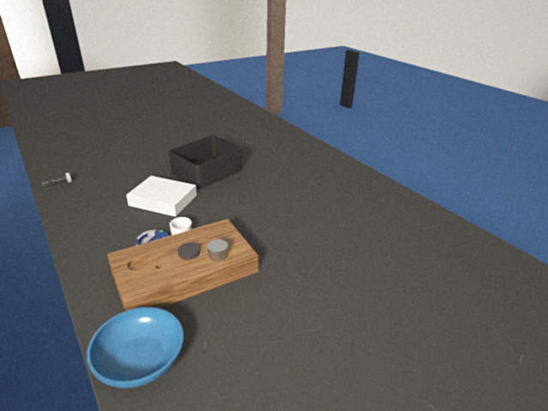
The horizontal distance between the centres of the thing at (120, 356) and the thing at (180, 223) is 243 mm.
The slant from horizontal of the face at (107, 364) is 29°.
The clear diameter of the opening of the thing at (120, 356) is 98 mm.
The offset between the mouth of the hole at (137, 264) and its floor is 5 mm.
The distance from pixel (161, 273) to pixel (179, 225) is 152 mm.
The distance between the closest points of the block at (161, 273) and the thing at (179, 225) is 23 mm.
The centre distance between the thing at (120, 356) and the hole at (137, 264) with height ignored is 131 mm.
